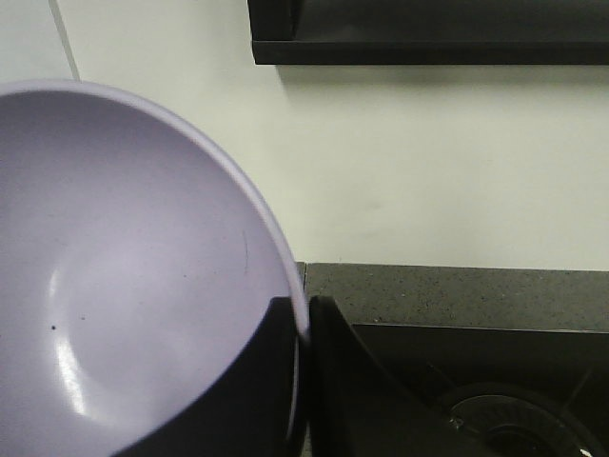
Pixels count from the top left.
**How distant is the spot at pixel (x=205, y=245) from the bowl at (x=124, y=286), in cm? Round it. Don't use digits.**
three centimetres

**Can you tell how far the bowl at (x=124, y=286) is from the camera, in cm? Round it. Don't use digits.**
sixteen centimetres

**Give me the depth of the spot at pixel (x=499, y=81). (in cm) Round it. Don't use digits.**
forty-eight centimetres

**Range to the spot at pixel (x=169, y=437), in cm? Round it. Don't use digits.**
six centimetres

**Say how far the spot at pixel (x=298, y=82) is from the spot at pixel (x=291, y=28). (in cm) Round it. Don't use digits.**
ten centimetres

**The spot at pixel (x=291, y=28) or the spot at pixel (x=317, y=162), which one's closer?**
the spot at pixel (x=291, y=28)

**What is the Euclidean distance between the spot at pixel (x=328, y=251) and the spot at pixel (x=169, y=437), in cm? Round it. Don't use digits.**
fifty-eight centimetres

